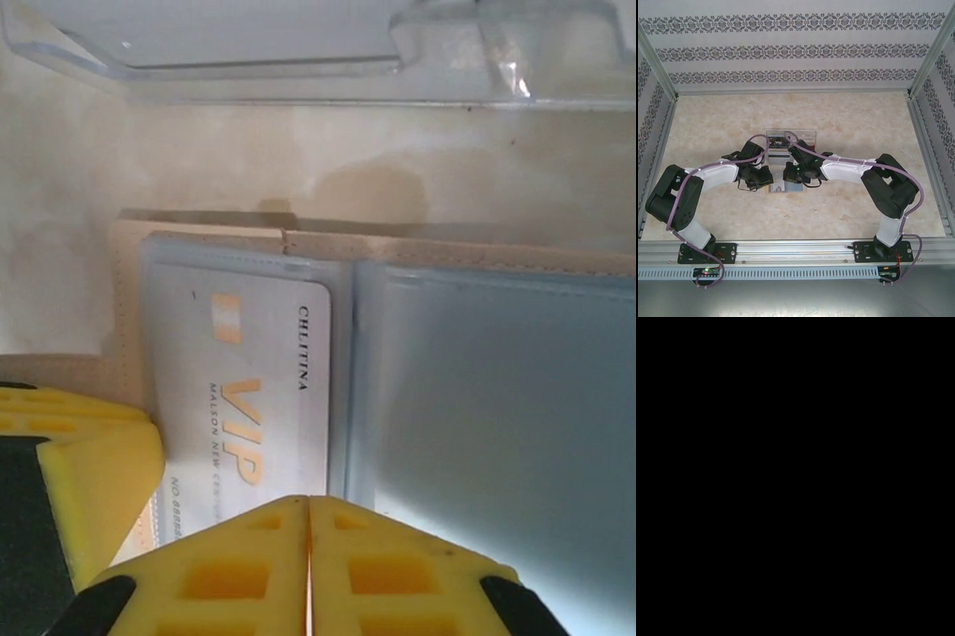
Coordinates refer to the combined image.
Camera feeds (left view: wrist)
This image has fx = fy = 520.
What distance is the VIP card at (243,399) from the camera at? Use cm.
12.3 centimetres
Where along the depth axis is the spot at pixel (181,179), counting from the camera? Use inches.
5.1 inches
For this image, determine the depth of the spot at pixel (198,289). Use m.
0.129 metres
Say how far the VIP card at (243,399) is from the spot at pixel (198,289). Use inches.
1.2 inches
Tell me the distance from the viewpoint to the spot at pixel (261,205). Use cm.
11.9 centimetres
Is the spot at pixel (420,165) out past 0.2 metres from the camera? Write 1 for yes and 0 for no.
0
